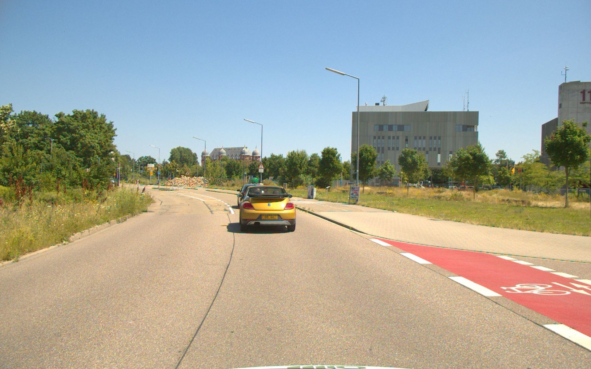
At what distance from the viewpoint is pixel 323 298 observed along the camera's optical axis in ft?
22.7

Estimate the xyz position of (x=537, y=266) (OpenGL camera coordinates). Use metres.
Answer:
(4.52, -1.55, -9.48)

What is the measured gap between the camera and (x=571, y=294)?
7.02 meters

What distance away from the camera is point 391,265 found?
9637 mm

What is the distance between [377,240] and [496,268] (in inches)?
194

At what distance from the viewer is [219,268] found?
9.25m

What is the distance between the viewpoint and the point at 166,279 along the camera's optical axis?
8.10 meters

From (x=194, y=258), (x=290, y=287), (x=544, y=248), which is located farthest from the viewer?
(x=544, y=248)

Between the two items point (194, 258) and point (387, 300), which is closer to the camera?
point (387, 300)

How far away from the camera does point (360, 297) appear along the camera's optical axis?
6.93m

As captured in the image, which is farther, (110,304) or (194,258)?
(194,258)

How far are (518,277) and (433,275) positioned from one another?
4.54ft

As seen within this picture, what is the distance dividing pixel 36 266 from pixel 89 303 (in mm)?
3663

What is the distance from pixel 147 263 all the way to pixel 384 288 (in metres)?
4.82

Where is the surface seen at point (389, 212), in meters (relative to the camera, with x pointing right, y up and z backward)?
(4.48, -1.47, -24.88)

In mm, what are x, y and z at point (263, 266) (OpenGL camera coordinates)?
(-700, -1548, -9522)

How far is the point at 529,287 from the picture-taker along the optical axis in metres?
7.52

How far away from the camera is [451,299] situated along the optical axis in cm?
674

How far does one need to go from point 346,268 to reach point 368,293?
2.14 m

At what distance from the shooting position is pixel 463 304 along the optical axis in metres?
6.59

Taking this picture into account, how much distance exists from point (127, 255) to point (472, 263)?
7.25m

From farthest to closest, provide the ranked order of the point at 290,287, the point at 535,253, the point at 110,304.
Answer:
1. the point at 535,253
2. the point at 290,287
3. the point at 110,304

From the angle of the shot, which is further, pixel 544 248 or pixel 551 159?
pixel 551 159
